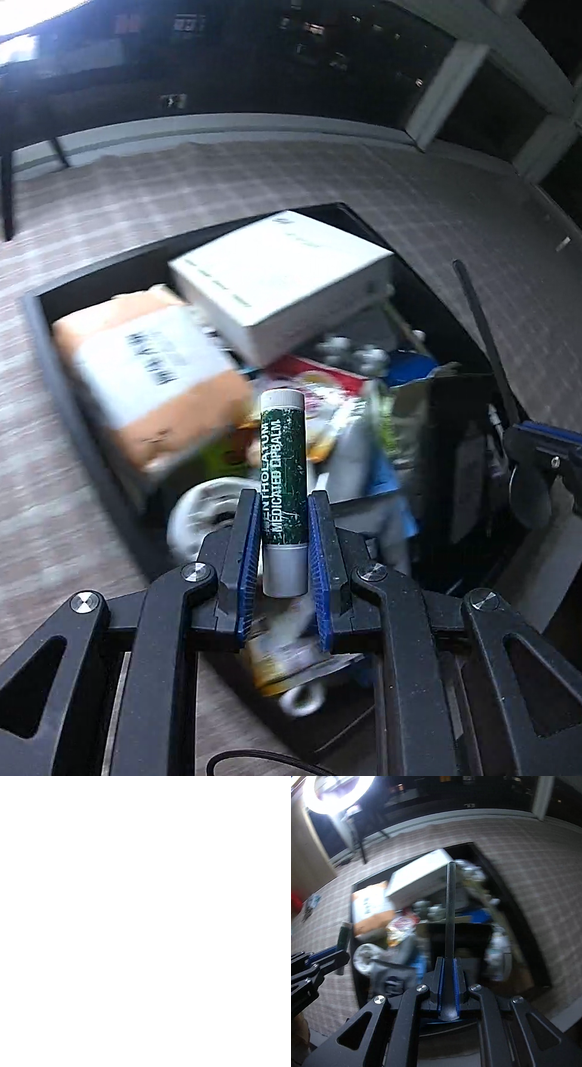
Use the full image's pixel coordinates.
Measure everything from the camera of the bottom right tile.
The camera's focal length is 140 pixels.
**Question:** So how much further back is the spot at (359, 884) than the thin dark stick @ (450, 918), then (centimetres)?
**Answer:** approximately 15.9 cm

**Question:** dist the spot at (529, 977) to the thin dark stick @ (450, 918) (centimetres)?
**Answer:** approximately 17.9 cm

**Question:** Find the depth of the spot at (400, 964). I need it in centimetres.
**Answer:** approximately 17.0 cm

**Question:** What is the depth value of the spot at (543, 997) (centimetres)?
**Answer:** approximately 15.9 cm

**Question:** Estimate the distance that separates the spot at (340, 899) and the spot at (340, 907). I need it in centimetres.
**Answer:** approximately 3.3 cm

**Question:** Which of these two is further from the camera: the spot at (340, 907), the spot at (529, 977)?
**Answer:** the spot at (340, 907)

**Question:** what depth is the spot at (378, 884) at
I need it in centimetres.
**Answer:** approximately 24.7 cm

